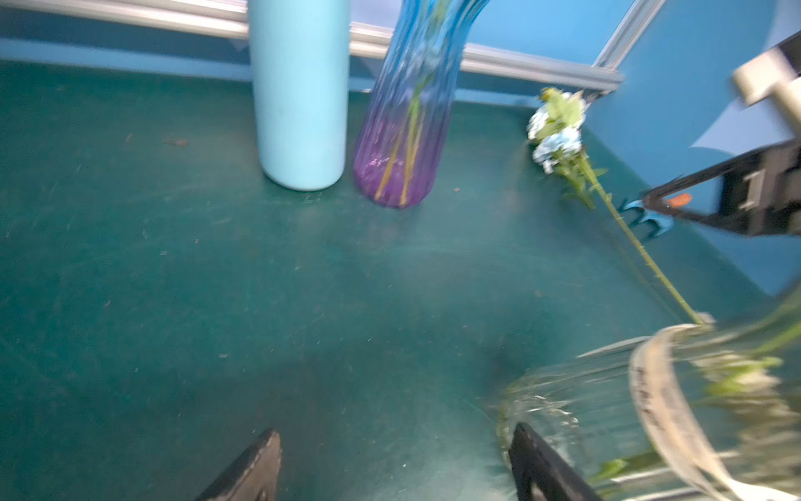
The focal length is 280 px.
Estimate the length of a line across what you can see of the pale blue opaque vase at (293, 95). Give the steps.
Real size: about 8.4 cm
Edge pixels: (253, 95), (347, 95)
Size in the image = 347 - 253 = 94 px
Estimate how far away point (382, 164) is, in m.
0.302
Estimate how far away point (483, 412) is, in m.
0.240
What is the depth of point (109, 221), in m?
0.245
